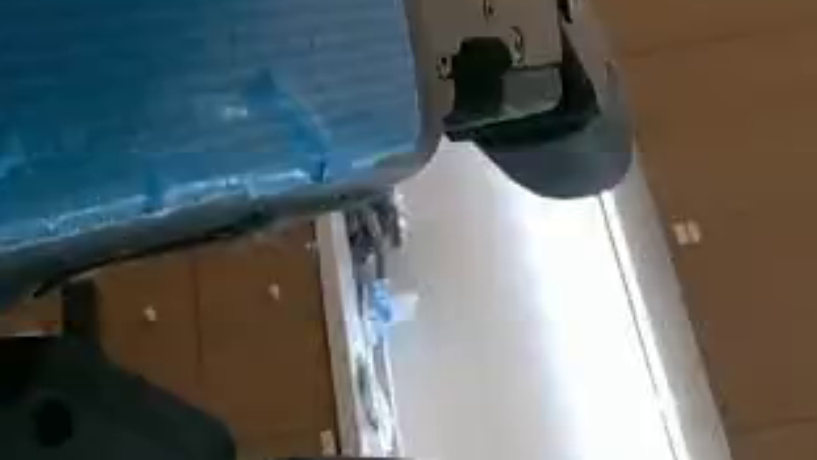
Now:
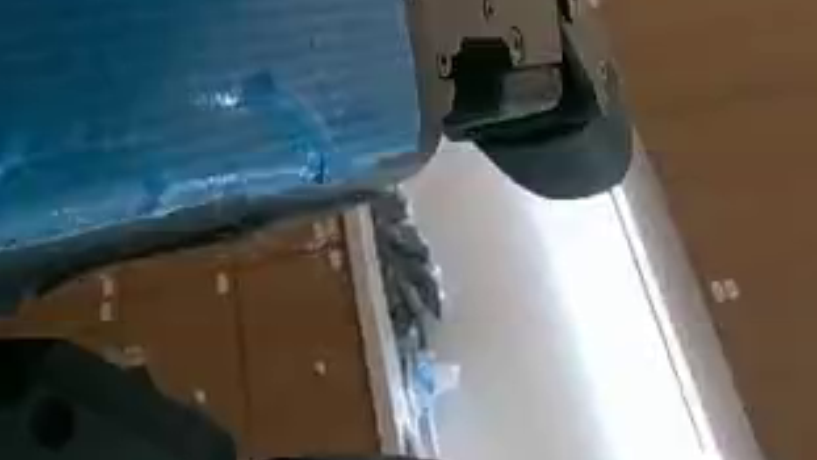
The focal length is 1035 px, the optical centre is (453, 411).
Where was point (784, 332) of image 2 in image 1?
[743, 278]
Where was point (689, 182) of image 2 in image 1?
[658, 121]
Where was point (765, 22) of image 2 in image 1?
out of view
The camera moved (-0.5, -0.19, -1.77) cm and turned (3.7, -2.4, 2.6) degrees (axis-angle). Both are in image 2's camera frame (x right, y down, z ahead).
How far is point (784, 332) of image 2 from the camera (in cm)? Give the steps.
Match in image 1: (743, 278)
Lens distortion: small
Corrected for the turn = (743, 278) rotated by (-3.7, 2.4, -2.6) degrees = (783, 330)
Shift in y = 330 − 332 = -2 px, too small to triangulate
Depth ≈ 194.6 cm
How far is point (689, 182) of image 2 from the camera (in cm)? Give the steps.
Match in image 1: (658, 121)
Lens distortion: small
Corrected for the turn = (658, 121) rotated by (-3.7, 2.4, -2.6) degrees = (688, 180)
Shift in y = 180 − 182 = -2 px, too small to triangulate
Depth ≈ 217.0 cm
